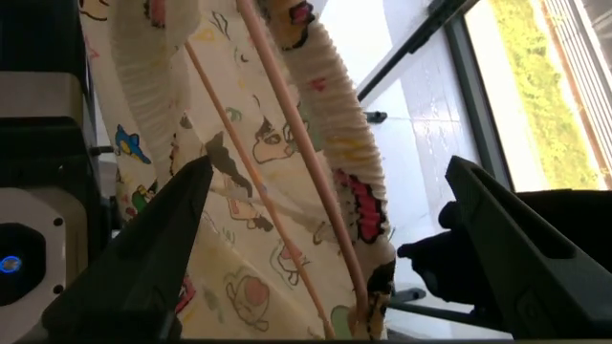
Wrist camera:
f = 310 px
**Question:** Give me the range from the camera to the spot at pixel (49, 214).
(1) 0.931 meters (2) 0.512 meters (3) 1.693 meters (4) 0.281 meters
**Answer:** 4

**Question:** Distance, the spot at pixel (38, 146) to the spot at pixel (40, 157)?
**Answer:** 0.011 meters

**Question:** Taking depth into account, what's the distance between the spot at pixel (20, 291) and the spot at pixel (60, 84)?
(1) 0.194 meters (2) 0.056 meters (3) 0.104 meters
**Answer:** 1

